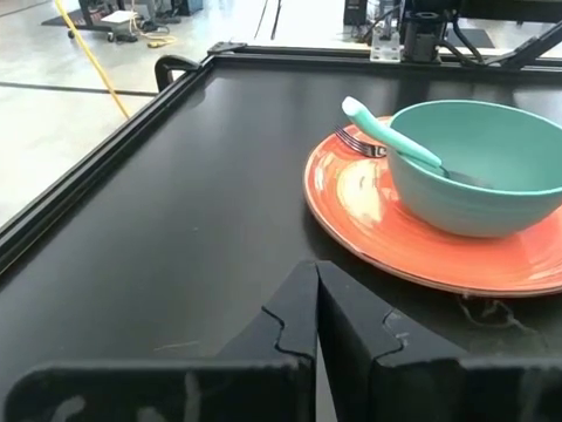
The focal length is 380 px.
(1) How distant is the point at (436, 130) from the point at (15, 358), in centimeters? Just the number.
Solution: 38.0
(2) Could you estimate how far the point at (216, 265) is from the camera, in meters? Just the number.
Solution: 0.313
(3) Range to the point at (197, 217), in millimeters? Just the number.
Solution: 361
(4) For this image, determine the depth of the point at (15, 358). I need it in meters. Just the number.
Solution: 0.255
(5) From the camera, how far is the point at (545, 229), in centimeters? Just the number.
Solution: 30.3
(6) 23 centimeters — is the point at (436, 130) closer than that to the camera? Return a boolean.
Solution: false
